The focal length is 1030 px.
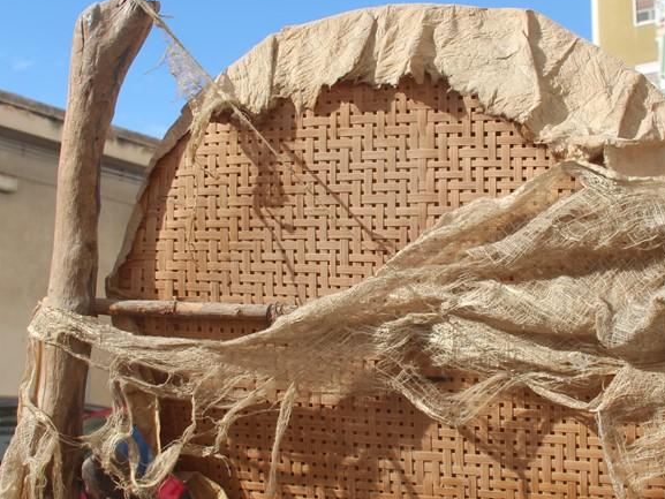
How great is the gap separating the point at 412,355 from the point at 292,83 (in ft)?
1.53

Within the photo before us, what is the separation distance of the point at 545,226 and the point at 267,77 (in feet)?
1.66

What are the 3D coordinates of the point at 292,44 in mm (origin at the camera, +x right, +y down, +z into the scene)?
(-63, -324, 1651)

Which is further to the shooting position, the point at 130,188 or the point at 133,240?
the point at 130,188

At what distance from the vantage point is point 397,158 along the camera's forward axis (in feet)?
5.16

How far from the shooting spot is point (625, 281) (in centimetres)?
142

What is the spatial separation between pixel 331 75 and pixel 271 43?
0.42 feet

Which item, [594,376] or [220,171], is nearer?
[594,376]

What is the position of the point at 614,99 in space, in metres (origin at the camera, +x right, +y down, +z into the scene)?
(0.41, -0.22, 1.49)

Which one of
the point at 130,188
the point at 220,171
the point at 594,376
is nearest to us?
the point at 594,376

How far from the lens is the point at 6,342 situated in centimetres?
1157

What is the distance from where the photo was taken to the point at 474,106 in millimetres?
1551

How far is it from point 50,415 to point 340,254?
527mm

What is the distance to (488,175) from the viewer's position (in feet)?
5.04

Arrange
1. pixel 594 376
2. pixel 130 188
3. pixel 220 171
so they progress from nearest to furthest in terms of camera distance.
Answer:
1. pixel 594 376
2. pixel 220 171
3. pixel 130 188

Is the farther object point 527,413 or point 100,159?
point 100,159

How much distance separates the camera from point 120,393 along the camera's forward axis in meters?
1.63

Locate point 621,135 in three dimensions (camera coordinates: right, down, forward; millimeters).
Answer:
(413, -163, 1462)

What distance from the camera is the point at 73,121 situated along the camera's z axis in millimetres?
1683

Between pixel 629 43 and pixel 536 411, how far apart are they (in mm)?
33012

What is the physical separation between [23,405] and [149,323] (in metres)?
0.24

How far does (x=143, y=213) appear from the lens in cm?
171

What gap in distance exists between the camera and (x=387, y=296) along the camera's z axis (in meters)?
1.47
